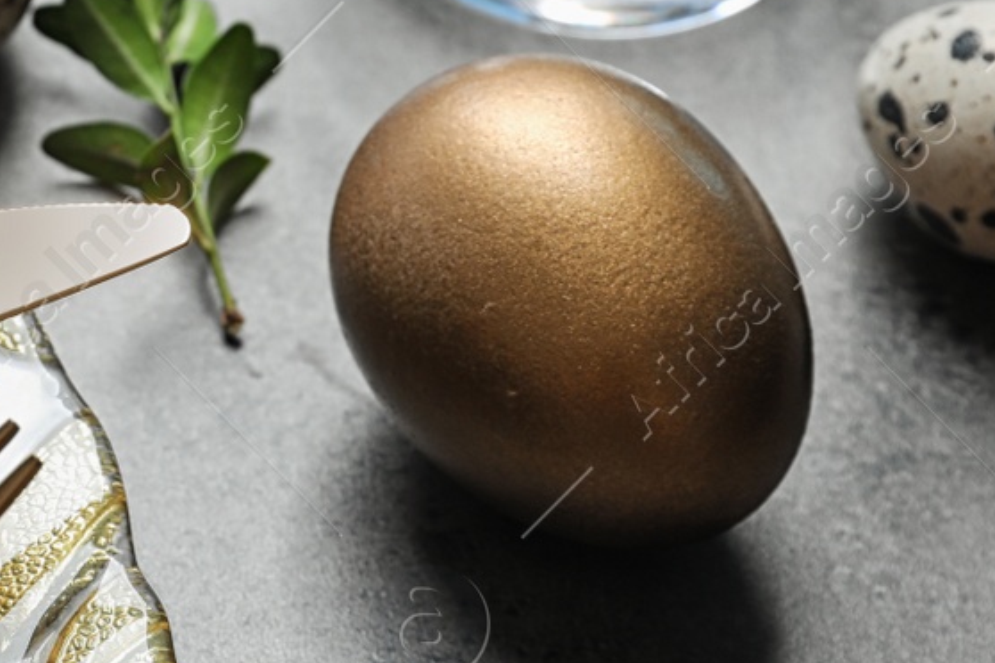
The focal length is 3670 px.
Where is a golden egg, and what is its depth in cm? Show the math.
Location: (571, 302)
Edge pixels: (394, 107), (758, 501)
Size in pixels = √((758 − 394)² + (501 − 107)²) = 536 px
Actual size ≈ 5.7 cm
Depth = focal length × actual size ÷ size in pixels = 3670 × 5.7 ÷ 536 = 39.0 cm
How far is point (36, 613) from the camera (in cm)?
36.4
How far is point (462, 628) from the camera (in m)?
0.405
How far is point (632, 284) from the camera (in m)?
0.384
